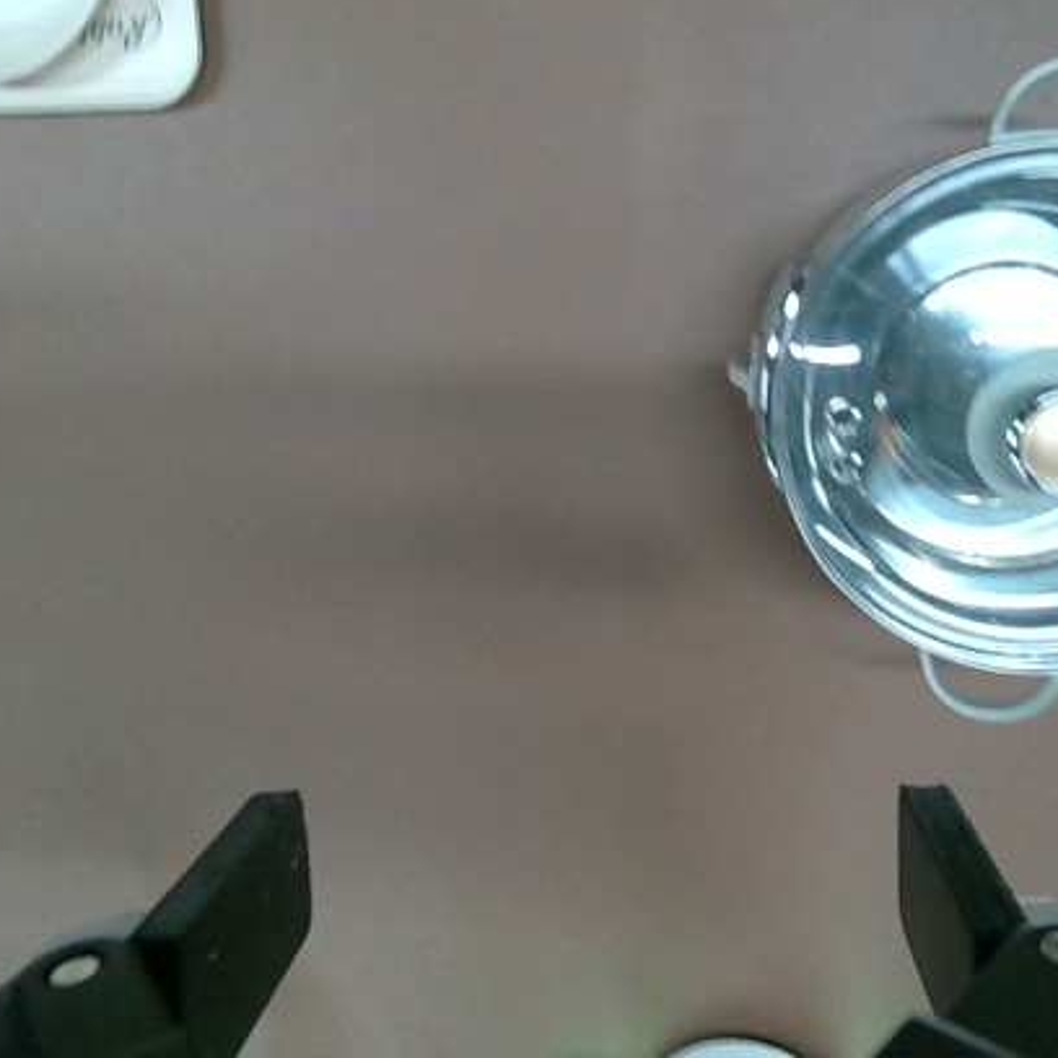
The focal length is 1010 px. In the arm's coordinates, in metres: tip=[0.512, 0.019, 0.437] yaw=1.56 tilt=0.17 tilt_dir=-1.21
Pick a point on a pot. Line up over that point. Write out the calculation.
Pot: pixel (1035, 385)
Spot straight below the gripper: (765, 408)
Gap right in the picture ≈ 0.119 m
Gap up in the picture ≈ 0.036 m
Picture right, in the arm's axes = (cos(yaw), sin(yaw)) = (cos(1.56), sin(1.56)) = (0.011, 1.000)
Picture up, in the arm's axes = (-sin(yaw), cos(yaw)) = (-1.000, 0.011)
Move = gap right × picture right + gap up × picture up = 0.119 × (0.011, 1.000) + 0.036 × (-1.000, 0.011) = (-0.035, 0.119) m
Goal = tip + move = (0.512, 0.019) + (-0.035, 0.119) = (0.477, 0.138) m
Distance to move = √((-0.035)² + 0.119²) = 0.124 m
Lined up to begin with (within 0.02 m)? 0.124 ≥ 0.02, so no
